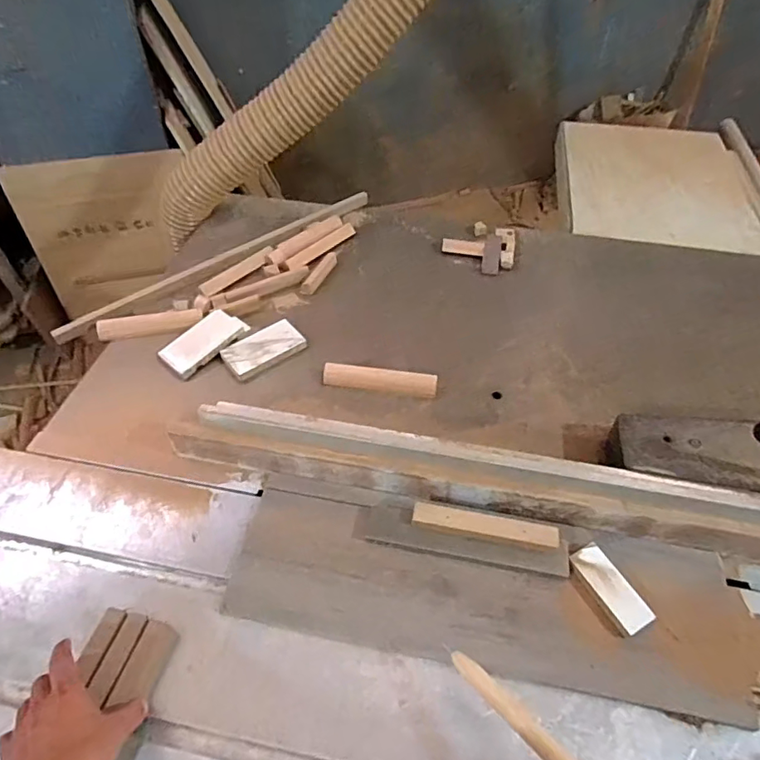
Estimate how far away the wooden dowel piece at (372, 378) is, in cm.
82.0
